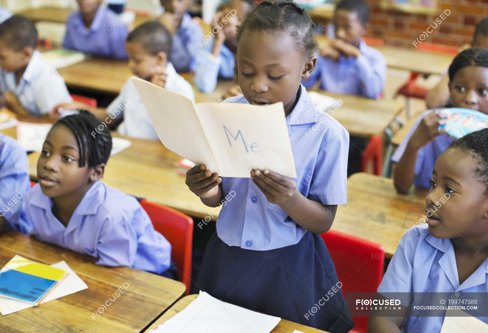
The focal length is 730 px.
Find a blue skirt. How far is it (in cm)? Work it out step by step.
Pixel: (278, 282)
Opposite edges: (202, 262), (347, 304)
Size in pixels = sqrt((347 - 202)^2 + (304 - 262)^2) = 151 px
Real size: about 36.1 cm
Depth = focal length * real size / size in pixels = 730 * 36.1 / 151 = 174.5 cm
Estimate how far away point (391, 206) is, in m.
2.284
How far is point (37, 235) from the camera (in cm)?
200.4
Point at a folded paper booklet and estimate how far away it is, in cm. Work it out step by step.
Pixel: (220, 133)
Opposite edges: (146, 108), (292, 156)
Size in pixels = sqrt((292 - 146)^2 + (156 - 108)^2) = 154 px
Real size: about 30.9 cm
Depth = focal length * real size / size in pixels = 730 * 30.9 / 154 = 146.5 cm
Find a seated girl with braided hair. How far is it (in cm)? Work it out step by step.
Pixel: (90, 202)
Opposite edges: (44, 141), (167, 276)
Size in pixels = sqrt((167 - 44)^2 + (276 - 141)^2) = 183 px
Real size: about 49.4 cm
Depth = focal length * real size / size in pixels = 730 * 49.4 / 183 = 197.1 cm
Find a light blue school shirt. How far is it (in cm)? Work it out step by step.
Pixel: (310, 181)
Opposite edges: (236, 245), (336, 121)
Size in pixels = sqrt((336 - 236)^2 + (245 - 121)^2) = 159 px
Real size: about 36.1 cm
Depth = focal length * real size / size in pixels = 730 * 36.1 / 159 = 165.7 cm
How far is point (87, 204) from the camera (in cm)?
197.1
